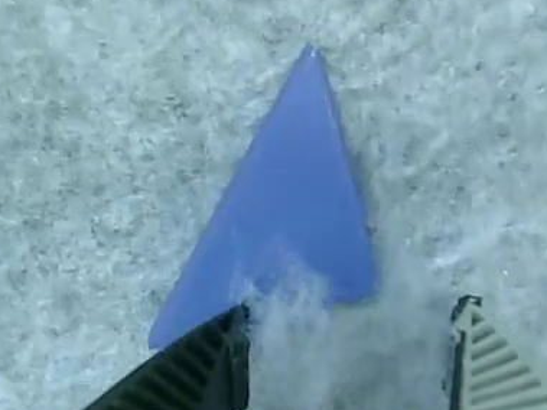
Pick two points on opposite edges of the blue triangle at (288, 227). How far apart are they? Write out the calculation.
True size ~ 3.3 cm
Opposite edges: (224, 193), (378, 274)
Apparent size = sqrt((378 - 224)**2 + (274 - 193)**2) = 174 px
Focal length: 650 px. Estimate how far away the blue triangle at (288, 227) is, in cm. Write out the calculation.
Depth = focal length * true size / apparent size = 650 * 3.3 / 174 = 12.3 cm
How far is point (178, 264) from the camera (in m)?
0.127
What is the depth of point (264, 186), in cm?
11.6
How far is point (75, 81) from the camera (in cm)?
11.0
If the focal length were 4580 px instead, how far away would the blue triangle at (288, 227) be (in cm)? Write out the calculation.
Depth = focal length * true size / apparent size = 4580 * 3.3 / 174 = 86.9 cm
